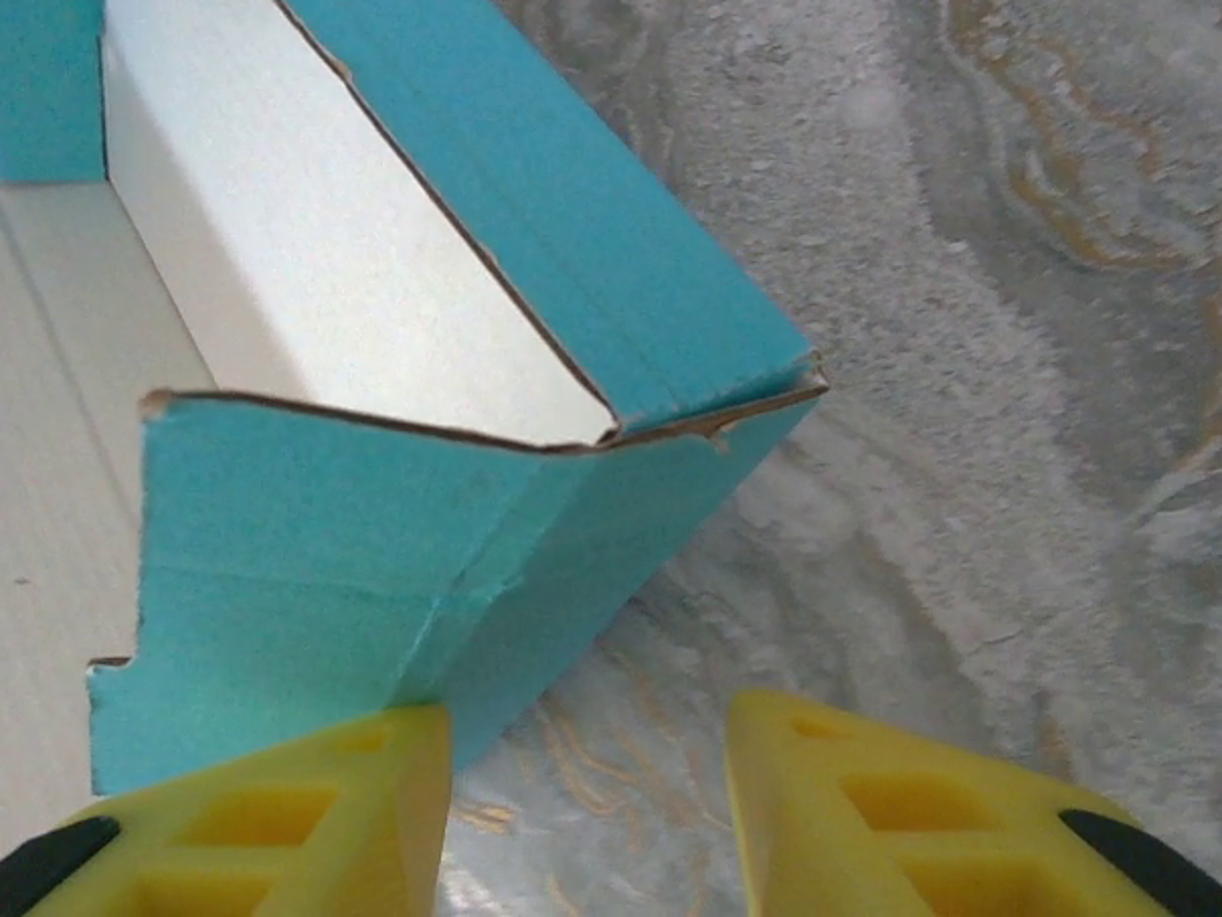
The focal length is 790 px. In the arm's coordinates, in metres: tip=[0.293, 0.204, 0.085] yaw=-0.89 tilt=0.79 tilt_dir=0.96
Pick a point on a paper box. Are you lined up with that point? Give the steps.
Paper box: pixel (518, 496)
Spot straight below the gripper: (679, 711)
Offset right in the image ≈ 0.004 m
Offset up in the image ≈ 0.020 m
Image right, in the arm's axes = (cos(yaw), sin(yaw)) = (cos(-0.89), sin(-0.89)) = (0.629, -0.777)
Image up, in the arm's axes = (-sin(yaw), cos(yaw)) = (0.777, 0.629)
Move = offset right * image right + offset up * image up = 0.004 * (0.629, -0.777) + 0.020 * (0.777, 0.629) = (0.018, 0.009) m
Target = tip + move = (0.293, 0.204) + (0.018, 0.009) = (0.311, 0.213) m
Length of the move = sqrt(0.018^2 + 0.009^2) = 0.02012 m
Lined up (within 0.02 m)? 0.02012 >= 0.02, so no
